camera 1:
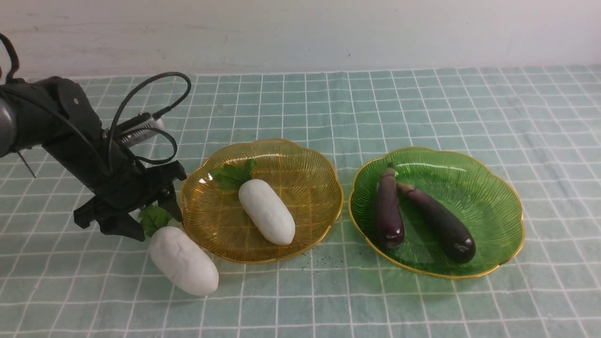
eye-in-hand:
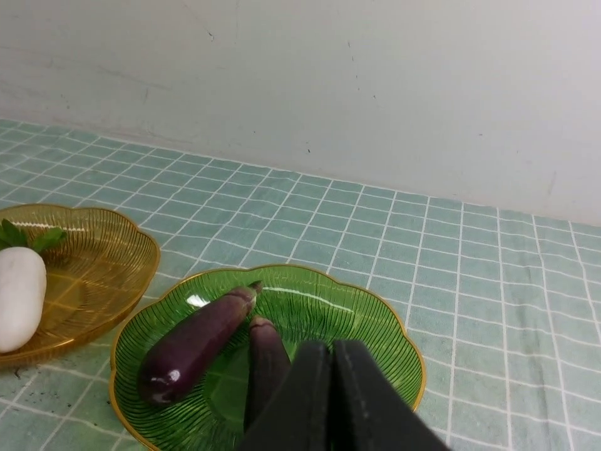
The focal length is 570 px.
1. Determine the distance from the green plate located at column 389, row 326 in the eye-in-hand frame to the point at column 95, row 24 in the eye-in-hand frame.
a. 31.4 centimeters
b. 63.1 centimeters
b
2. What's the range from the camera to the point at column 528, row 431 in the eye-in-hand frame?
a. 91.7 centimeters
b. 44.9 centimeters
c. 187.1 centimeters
b
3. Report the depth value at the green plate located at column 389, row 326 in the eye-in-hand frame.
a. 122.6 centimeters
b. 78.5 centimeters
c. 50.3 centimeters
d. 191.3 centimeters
c
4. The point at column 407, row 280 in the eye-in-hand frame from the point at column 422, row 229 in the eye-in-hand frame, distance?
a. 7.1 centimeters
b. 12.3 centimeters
b
